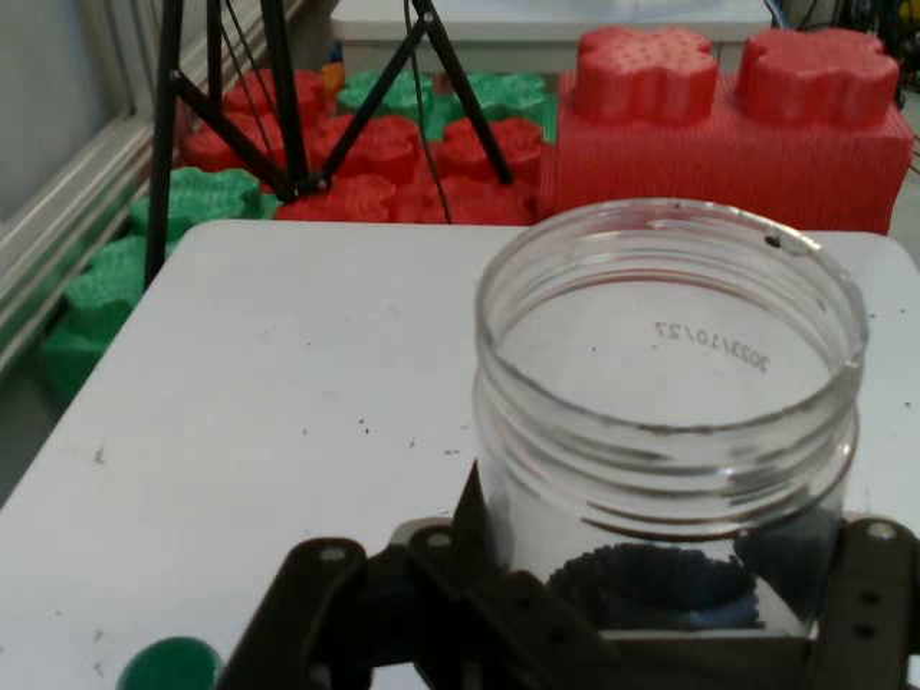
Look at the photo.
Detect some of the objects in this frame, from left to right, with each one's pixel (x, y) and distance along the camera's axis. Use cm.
1. green toy block: [69, 357]; 79.9 cm
2. green toy block: [102, 298]; 78.9 cm
3. green toy block: [197, 196]; 93.5 cm
4. red toy block: [206, 150]; 102.6 cm
5. green toy block: [269, 203]; 96.4 cm
6. black tripod: [296, 180]; 91.3 cm
7. red toy block: [309, 86]; 118.3 cm
8. red toy block: [361, 199]; 91.9 cm
9. red toy block: [387, 147]; 102.2 cm
10. green toy block: [401, 97]; 114.9 cm
11. green toy block: [437, 118]; 116.8 cm
12. red toy block: [470, 200]; 91.5 cm
13. green toy block: [513, 95]; 112.4 cm
14. red toy block: [521, 141]; 102.2 cm
15. red toy block: [545, 203]; 91.9 cm
16. green toy block: [549, 122]; 111.2 cm
17. red toy block: [666, 75]; 74.9 cm
18. red toy block: [811, 134]; 74.9 cm

